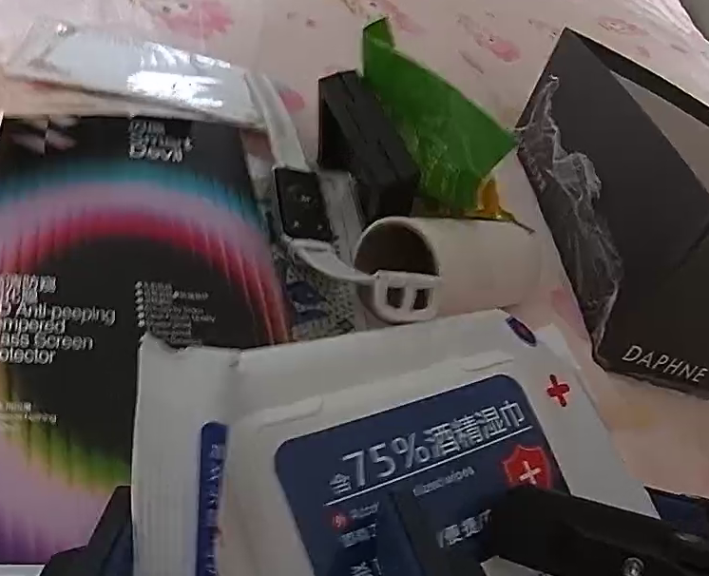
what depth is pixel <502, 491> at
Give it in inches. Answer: 6 inches
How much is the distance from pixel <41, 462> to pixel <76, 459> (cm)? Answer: 1 centimeter
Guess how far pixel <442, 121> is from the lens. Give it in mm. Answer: 244 millimeters
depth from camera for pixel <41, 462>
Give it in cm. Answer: 12 centimeters
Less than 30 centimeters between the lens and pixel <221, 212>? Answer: yes
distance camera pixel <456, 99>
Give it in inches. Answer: 9 inches
